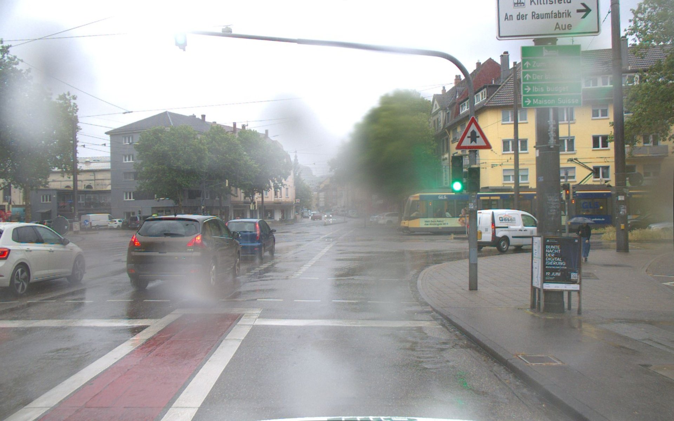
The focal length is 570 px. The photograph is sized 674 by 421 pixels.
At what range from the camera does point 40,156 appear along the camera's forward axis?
237ft

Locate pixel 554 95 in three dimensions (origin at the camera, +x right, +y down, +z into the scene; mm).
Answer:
(3543, -1774, 9467)

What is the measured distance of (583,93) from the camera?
9.63m

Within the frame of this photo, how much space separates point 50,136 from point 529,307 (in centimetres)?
7513

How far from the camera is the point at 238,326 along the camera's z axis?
8.13 meters

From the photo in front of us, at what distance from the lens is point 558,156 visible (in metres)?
9.54

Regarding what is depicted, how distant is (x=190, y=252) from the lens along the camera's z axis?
11547mm

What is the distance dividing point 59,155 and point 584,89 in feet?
241

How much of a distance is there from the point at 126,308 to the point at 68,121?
71099mm

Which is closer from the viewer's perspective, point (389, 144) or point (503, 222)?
point (503, 222)

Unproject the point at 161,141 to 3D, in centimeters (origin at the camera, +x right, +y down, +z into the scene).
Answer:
(-2461, -855, 7717)

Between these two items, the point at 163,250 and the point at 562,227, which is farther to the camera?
the point at 163,250

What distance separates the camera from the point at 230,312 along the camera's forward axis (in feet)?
29.9

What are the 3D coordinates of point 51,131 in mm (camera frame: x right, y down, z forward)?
(-40741, -10152, 79305)

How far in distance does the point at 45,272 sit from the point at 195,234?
3.58 metres

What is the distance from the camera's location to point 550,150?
31.5 feet

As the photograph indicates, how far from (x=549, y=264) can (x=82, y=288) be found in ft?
32.6

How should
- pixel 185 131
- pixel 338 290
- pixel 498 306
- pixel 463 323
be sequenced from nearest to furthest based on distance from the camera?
pixel 463 323 < pixel 498 306 < pixel 338 290 < pixel 185 131

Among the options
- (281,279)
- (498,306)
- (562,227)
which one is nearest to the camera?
(562,227)

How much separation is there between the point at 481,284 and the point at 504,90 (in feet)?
17.6

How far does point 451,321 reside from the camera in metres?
8.90

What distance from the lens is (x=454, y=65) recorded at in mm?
10025

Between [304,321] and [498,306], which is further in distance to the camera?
[498,306]
